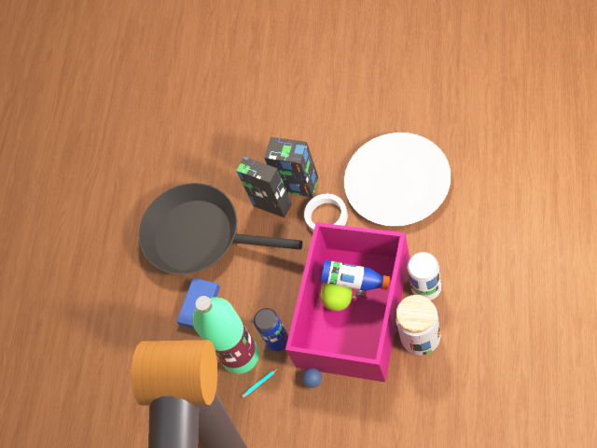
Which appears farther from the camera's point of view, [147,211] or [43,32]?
[43,32]

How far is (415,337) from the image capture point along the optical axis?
2.018 m

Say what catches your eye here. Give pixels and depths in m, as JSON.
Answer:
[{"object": "box", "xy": [293, 165], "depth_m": 2.218}, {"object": "plate", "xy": [397, 179], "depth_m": 2.318}]

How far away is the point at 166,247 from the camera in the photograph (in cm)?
234.9

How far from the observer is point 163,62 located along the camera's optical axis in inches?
102.65

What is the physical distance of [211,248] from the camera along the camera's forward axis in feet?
7.632

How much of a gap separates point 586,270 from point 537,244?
4.69 inches

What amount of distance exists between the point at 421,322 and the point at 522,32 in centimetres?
86.5

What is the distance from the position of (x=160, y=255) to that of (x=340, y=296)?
0.473 meters

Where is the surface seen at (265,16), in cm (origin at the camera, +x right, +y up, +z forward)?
(-8.8, 55.1, 261.4)

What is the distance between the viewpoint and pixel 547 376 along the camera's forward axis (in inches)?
80.78

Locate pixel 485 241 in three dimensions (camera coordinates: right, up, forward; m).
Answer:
(0.421, -0.039, 2.212)

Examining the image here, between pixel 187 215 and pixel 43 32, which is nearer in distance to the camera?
pixel 187 215

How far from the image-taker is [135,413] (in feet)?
7.153

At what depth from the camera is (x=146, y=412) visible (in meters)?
2.177

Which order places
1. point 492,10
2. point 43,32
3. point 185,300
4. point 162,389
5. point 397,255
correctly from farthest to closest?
point 43,32, point 492,10, point 185,300, point 397,255, point 162,389

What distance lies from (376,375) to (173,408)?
75.7 centimetres

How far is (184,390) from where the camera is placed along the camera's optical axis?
1400 millimetres
